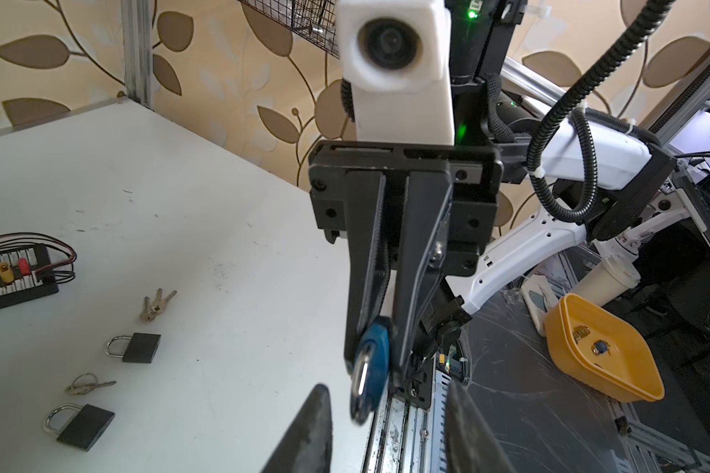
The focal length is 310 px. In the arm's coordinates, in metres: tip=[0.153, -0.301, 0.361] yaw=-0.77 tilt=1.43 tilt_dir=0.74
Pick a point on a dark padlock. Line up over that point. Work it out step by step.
Dark padlock: pixel (83, 430)
Where the gripper would land: (381, 410)
Gap right in the picture ~ -0.182 m
Gap up in the picture ~ 0.093 m (measured parallel to the ground, though from here the point appears below the landing spot)
Picture right, in the arm's axes = (cos(yaw), sin(yaw)) = (cos(-0.77), sin(-0.77)) = (0.718, -0.696)
Picture up, in the arm's axes = (-sin(yaw), cos(yaw)) = (0.696, 0.718)
Move = gap right * picture right + gap up * picture up = -0.182 * (0.718, -0.696) + 0.093 * (0.696, 0.718) = (-0.066, 0.193) m
Goal = tip + move = (0.153, -0.301) + (-0.066, 0.193) = (0.087, -0.108) m
Length of the move = sqrt((-0.066)**2 + 0.193**2) = 0.204 m
Already lined up (within 0.02 m)? 0.204 >= 0.02, so no
